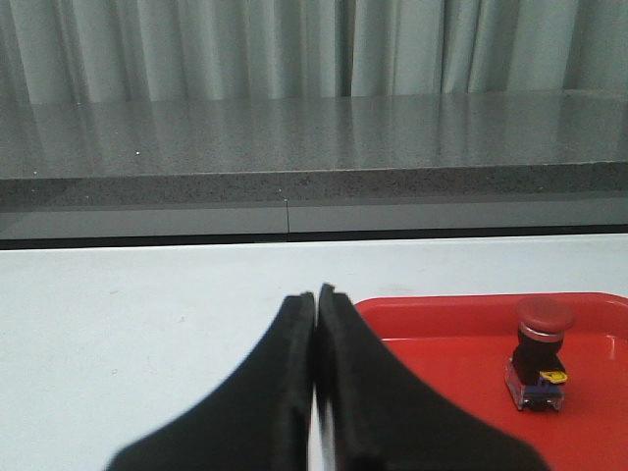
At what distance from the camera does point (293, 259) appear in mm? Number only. 582
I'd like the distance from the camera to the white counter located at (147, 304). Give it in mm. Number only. 494
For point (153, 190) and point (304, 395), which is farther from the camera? point (153, 190)
